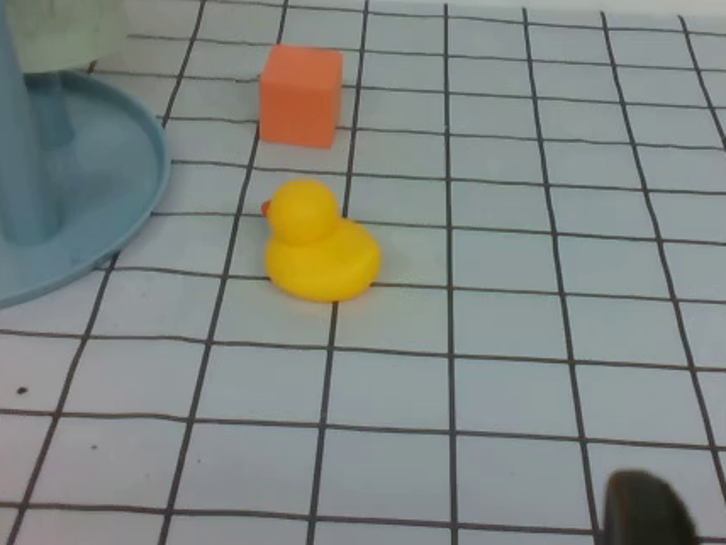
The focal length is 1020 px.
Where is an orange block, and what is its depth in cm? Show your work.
Location: (301, 77)
Edges: (295, 145), (304, 47)
Span in pixels = √((304 - 295)² + (145 - 47)²) = 98 px
True span ≈ 5.2 cm
Depth = focal length · true span / span in pixels = 1020 · 5.2 / 98 = 54.1 cm
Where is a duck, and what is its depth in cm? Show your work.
Location: (323, 258)
Edges: (269, 203), (356, 295)
Span in pixels = √((356 - 269)² + (295 - 203)²) = 127 px
True span ≈ 5.4 cm
Depth = focal length · true span / span in pixels = 1020 · 5.4 / 127 = 43.4 cm
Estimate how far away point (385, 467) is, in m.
0.377
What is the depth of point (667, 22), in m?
0.666
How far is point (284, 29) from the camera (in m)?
0.627
